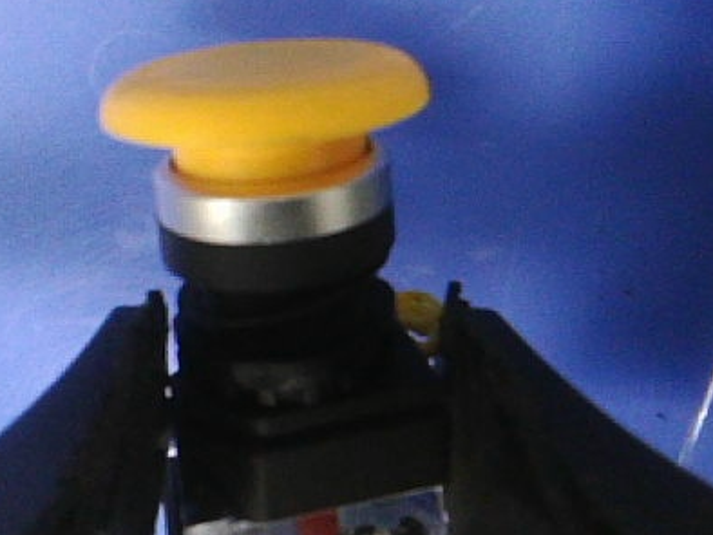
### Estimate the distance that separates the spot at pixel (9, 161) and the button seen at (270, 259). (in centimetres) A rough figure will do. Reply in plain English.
The distance from the spot at pixel (9, 161) to the button seen at (270, 259) is 5 centimeters.

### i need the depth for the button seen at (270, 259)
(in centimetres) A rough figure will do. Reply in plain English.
Measured from the camera, the button seen at (270, 259) is 10 centimeters away.

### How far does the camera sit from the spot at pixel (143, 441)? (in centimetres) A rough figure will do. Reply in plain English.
The camera is separated from the spot at pixel (143, 441) by 10 centimeters.

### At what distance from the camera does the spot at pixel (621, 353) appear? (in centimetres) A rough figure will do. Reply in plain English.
Along the camera's viewing axis, the spot at pixel (621, 353) is 16 centimeters out.

